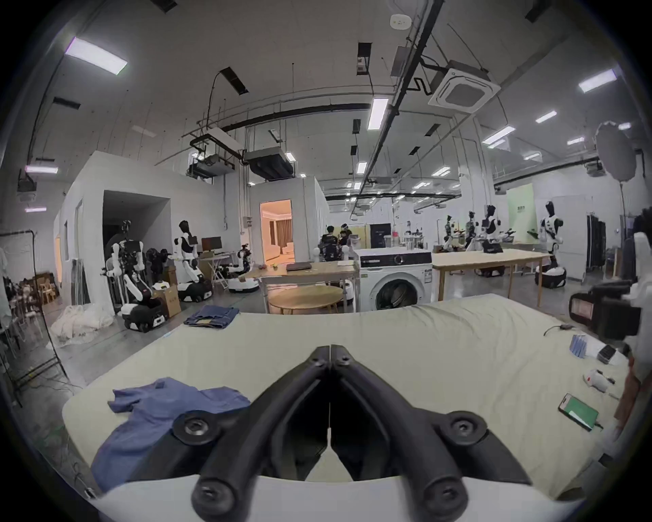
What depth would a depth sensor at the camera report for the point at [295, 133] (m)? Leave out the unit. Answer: 6.36
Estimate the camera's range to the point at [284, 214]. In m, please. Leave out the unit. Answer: 6.53
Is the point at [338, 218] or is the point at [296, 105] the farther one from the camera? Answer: point at [338, 218]
